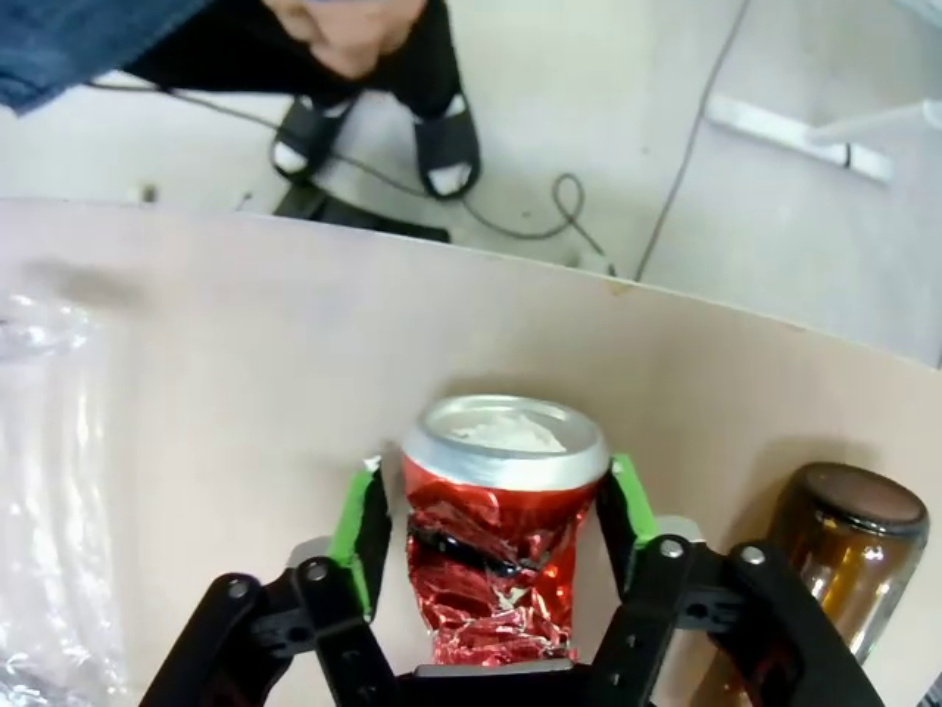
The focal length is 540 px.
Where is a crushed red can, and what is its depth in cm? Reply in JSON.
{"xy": [505, 470], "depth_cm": 11.5}
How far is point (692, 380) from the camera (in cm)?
13.8
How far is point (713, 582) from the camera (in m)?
0.091
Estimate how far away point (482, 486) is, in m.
0.115
